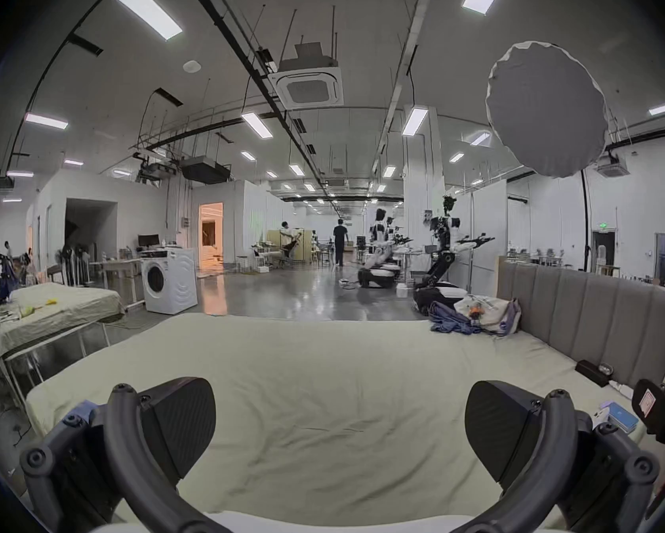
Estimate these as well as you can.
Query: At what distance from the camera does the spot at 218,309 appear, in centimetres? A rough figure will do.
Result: I'd estimate 293 centimetres.
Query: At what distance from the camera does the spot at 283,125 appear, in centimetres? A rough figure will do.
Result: I'd estimate 443 centimetres.
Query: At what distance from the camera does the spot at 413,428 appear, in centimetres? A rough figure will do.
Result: I'd estimate 41 centimetres.
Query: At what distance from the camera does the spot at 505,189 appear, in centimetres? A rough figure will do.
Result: I'd estimate 217 centimetres.
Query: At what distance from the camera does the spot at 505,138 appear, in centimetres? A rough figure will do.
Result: I'd estimate 98 centimetres.
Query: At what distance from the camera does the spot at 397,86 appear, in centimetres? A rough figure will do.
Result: I'd estimate 358 centimetres.
